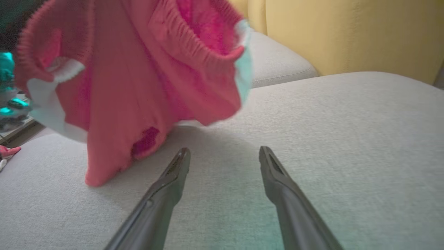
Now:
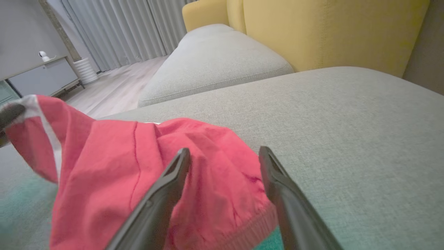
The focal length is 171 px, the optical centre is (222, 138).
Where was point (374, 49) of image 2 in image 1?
[404, 54]
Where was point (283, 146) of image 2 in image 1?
[312, 149]
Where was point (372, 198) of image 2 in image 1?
[401, 204]
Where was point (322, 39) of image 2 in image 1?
[349, 42]
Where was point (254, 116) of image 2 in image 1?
[280, 118]
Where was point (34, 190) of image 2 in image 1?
[75, 178]
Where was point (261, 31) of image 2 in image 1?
[284, 32]
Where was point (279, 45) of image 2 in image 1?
[303, 47]
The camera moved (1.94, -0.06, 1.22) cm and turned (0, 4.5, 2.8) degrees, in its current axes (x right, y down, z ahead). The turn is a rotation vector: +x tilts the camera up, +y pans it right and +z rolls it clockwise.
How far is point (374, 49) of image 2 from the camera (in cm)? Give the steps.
Same point in image 1: (404, 54)
Lens distortion: too large to triangulate
Depth by eye ≈ 44.1 cm
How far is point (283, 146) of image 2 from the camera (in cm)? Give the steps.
Same point in image 1: (312, 149)
Lens distortion: small
With the camera's turn undone = (312, 149) rotated by (0, -4.5, -2.8) degrees = (296, 145)
Parallax in x = 296 − 283 = 13 px
Pixels from centre = 296 − 222 = 74 px
Depth = (focal length × move right − pixels from centre × move ahead) / parallax = (171 × 1.94 − 74 × 1.22) / 13 = (331.74 − 90.28) / 13 = 241.46 / 13 = 18.6 cm
